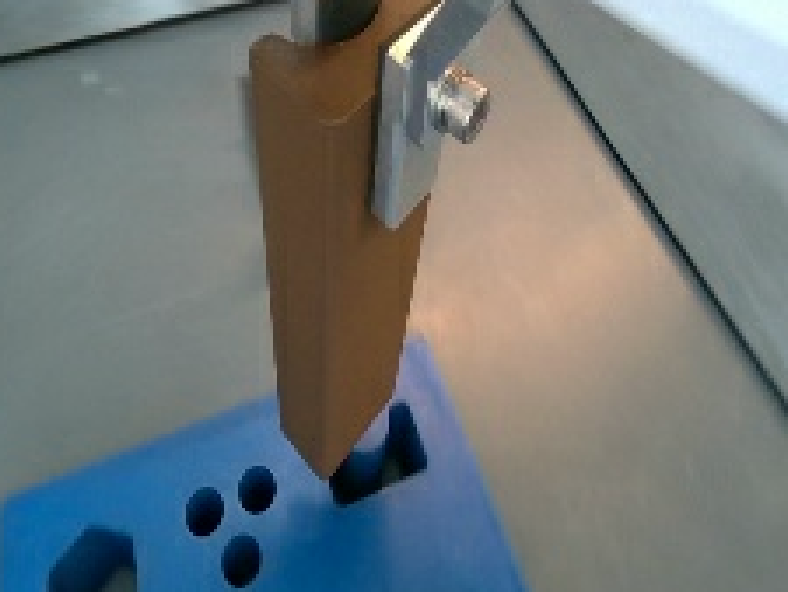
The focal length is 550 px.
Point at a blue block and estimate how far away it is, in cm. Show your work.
Position in the image: (386, 586)
Edges: (1, 527), (499, 527)
Span in the image = 499 − 1 = 498 px
True span ≈ 24.0 cm
Depth = focal length × true span ÷ span in the image = 550 × 24.0 ÷ 498 = 26.5 cm
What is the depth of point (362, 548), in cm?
25.9
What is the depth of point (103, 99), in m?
0.494
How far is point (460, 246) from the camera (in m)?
0.411
